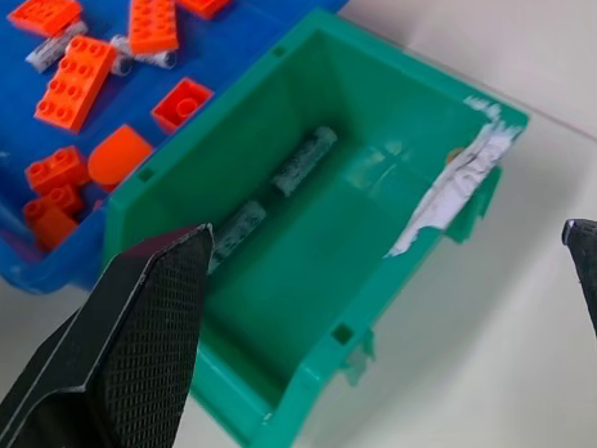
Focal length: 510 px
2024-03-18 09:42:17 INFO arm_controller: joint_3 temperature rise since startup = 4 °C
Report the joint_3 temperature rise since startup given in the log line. The joint_3 temperature rise since startup is 4 °C.
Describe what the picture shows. Between a gripper's black fingers, a green plastic bin holding two grey cylindrical objects and with a crumpled white strip on its edge sits on a white surface, beside a blue container of orange-red toy bricks and more grey cylinders.
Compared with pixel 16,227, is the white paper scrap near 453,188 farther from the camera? nope
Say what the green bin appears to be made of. The green bin appears to be made of plastic.
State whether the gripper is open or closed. The gripper is open, with its two black fingers far apart.
